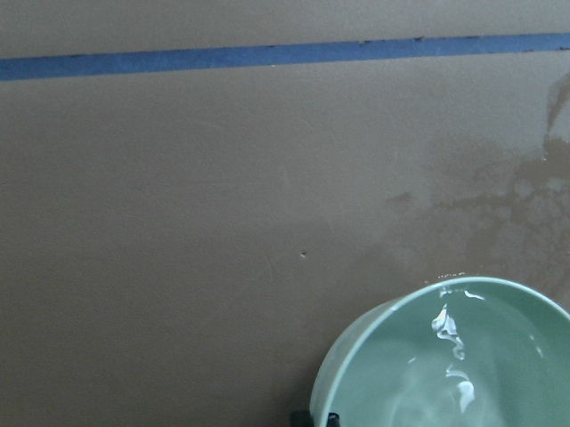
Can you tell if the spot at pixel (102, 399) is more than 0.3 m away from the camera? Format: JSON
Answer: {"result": false}
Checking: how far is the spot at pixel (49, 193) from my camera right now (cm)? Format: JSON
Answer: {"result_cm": 17.2}
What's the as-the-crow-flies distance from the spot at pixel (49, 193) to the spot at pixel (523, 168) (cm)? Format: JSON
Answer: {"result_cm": 22.6}
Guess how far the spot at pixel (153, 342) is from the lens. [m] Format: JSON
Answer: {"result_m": 0.175}
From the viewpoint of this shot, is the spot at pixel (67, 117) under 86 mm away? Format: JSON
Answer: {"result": false}
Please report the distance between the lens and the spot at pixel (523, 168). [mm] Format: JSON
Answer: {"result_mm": 215}
